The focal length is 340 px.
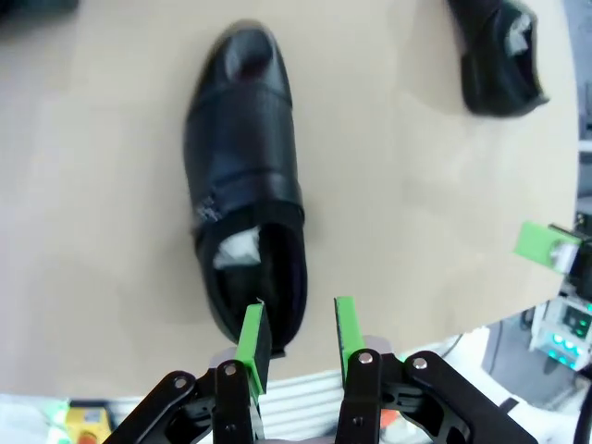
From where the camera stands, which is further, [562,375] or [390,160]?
[562,375]

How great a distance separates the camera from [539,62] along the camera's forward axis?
0.38m

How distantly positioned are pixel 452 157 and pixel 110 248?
376mm

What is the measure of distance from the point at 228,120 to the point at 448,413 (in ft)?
0.74

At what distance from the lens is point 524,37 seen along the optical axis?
0.26m

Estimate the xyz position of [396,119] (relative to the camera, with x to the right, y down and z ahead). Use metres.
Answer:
(0.103, -0.113, 0.330)

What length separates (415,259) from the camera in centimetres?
37.1

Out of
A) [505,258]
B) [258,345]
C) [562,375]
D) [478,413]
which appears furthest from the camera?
[562,375]

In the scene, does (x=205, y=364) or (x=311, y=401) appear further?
(x=311, y=401)

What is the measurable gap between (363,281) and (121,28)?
1.161ft

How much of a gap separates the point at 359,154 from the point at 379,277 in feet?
0.44

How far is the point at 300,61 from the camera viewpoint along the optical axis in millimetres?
291

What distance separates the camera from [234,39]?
0.24 meters

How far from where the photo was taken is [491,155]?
0.38 metres

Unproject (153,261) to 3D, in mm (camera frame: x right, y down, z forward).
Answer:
(-133, 31, 288)

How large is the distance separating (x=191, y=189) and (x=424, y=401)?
21.8 centimetres

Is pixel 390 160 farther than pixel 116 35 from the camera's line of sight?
Yes

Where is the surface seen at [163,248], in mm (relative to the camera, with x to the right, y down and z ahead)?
(-123, 19, 289)

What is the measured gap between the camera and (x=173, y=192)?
0.926ft

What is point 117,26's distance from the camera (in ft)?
0.78

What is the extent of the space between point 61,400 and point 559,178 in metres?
0.90

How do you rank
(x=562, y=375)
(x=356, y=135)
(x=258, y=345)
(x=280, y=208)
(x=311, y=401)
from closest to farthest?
1. (x=258, y=345)
2. (x=280, y=208)
3. (x=356, y=135)
4. (x=311, y=401)
5. (x=562, y=375)

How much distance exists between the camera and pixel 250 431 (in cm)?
7.7
